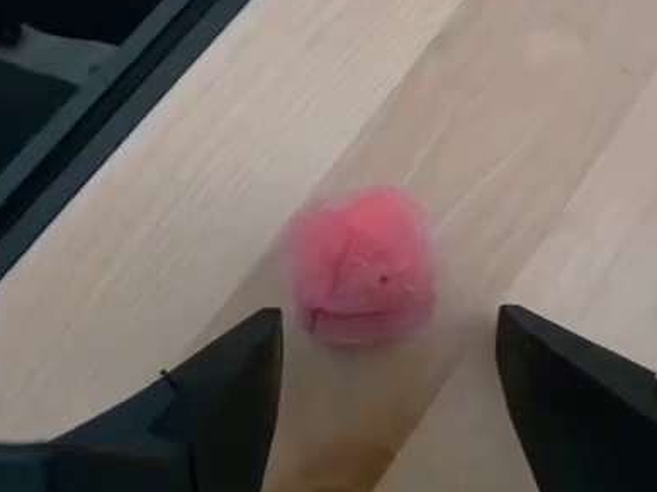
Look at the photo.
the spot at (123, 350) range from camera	4.5 inches
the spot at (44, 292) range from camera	4.7 inches
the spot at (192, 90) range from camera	5.1 inches
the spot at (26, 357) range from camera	4.6 inches
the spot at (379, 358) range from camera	4.3 inches
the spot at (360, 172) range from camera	4.8 inches
